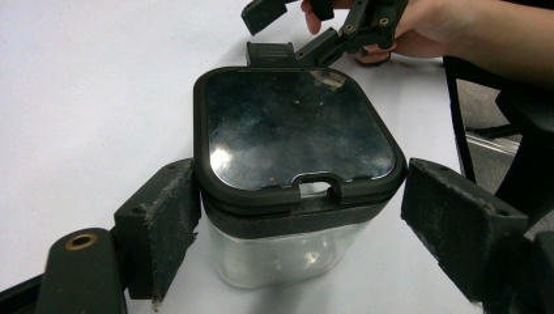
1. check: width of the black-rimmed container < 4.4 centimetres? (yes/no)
no
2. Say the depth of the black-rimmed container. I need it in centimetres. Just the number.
11.0
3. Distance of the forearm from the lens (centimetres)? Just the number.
25.4
